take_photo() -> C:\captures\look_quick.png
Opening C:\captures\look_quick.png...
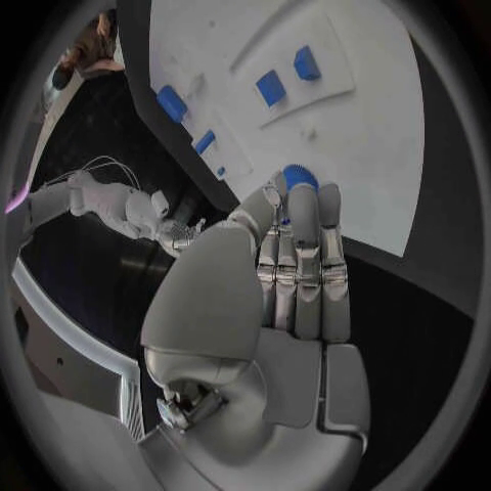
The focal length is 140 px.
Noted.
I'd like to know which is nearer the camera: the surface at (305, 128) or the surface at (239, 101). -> surface at (305, 128)
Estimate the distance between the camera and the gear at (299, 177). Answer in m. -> 0.159
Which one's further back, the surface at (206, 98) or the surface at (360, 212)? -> surface at (206, 98)
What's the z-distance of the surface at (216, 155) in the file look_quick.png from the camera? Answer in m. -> 0.258
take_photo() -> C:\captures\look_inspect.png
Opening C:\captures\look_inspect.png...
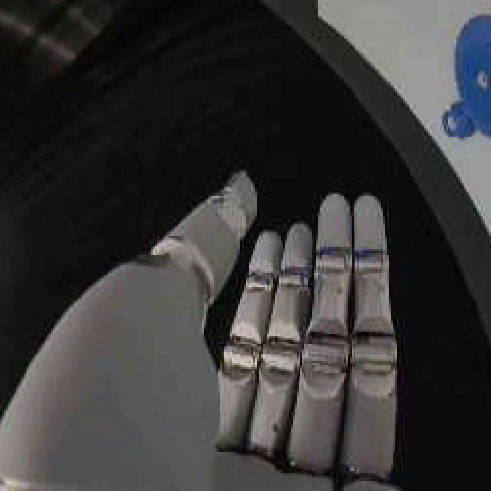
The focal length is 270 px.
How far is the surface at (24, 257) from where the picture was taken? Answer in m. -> 0.949
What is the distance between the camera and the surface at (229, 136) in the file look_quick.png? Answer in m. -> 0.195
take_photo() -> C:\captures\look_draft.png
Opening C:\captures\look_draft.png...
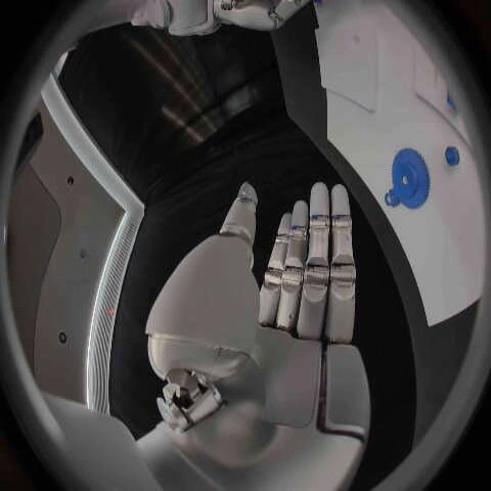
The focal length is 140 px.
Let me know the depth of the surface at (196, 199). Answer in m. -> 1.213
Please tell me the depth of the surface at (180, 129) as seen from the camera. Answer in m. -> 1.045
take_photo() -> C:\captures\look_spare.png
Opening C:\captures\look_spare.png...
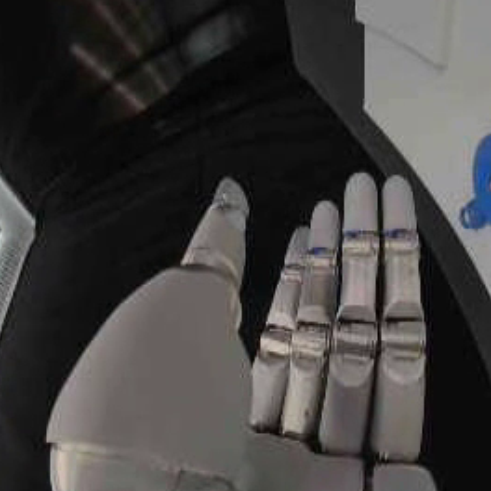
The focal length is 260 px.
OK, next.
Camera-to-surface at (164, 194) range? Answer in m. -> 1.210
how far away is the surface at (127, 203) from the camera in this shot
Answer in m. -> 1.255
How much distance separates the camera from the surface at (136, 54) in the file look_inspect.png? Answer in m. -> 1.192
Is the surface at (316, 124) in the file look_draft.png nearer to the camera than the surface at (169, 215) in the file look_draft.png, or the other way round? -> surface at (316, 124) in the file look_draft.png
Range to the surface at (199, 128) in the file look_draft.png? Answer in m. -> 1.085
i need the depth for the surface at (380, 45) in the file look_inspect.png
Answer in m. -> 0.244
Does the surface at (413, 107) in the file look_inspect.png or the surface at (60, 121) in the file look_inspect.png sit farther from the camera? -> surface at (60, 121) in the file look_inspect.png
